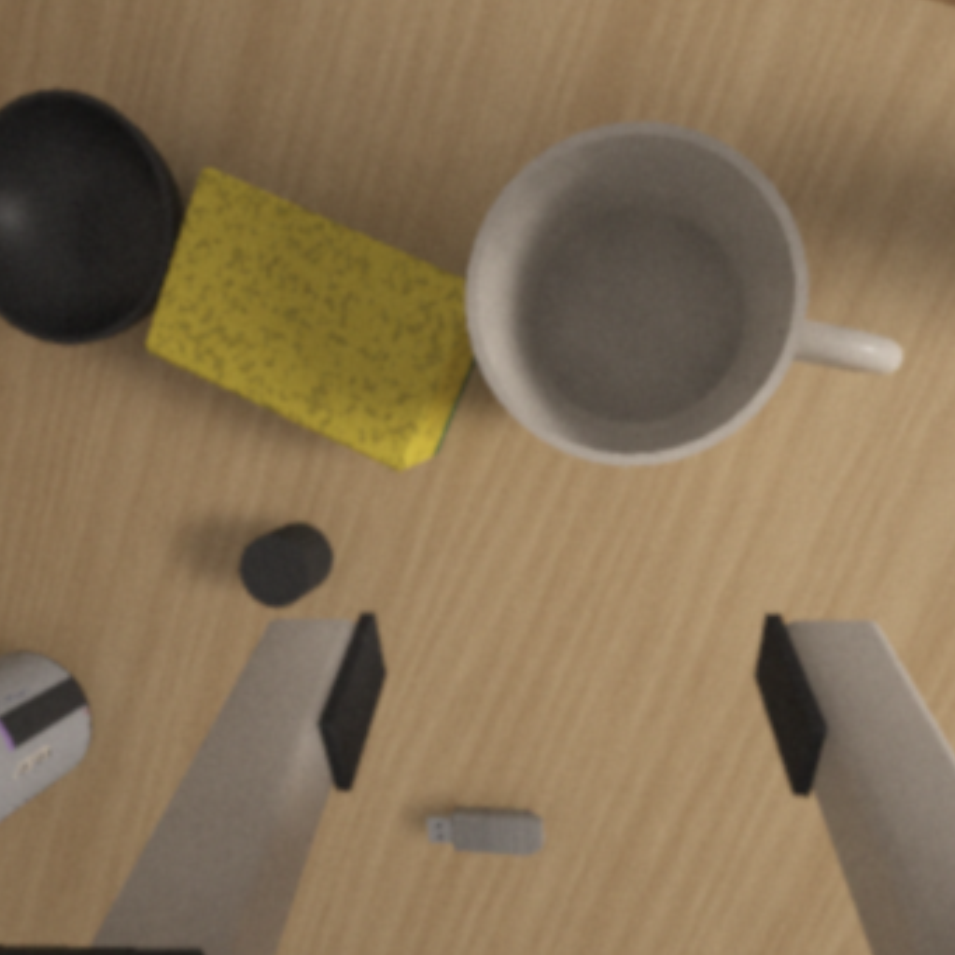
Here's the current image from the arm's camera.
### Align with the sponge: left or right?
left

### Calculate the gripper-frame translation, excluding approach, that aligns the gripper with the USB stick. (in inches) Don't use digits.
left by one inch, then down by eight inches

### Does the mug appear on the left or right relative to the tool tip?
right

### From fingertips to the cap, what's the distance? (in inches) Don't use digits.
eight inches

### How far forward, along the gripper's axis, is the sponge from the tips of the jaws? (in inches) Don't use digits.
six inches

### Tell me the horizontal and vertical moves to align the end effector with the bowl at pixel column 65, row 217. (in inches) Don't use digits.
left by nine inches, then up by one inch

